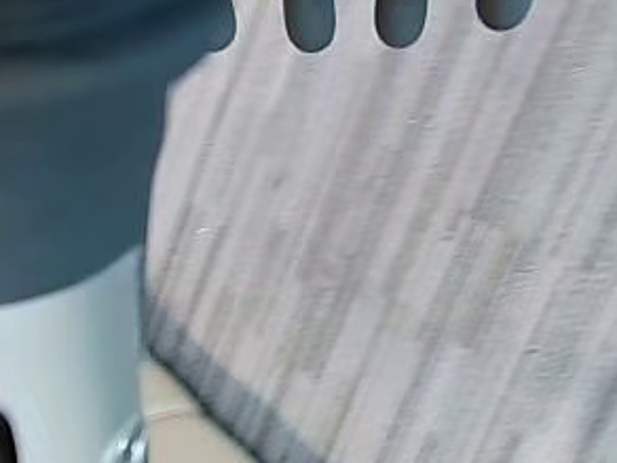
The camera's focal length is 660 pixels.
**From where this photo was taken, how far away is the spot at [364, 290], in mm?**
755 mm, roughly.

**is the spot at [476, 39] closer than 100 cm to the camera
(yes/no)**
yes

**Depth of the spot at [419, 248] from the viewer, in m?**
Somewhere near 0.717 m.

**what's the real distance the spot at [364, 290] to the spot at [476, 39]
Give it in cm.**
It comes to 29.5 cm.

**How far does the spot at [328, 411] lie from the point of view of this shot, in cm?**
About 77.5 cm.

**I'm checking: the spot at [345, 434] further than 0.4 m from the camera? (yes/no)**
yes

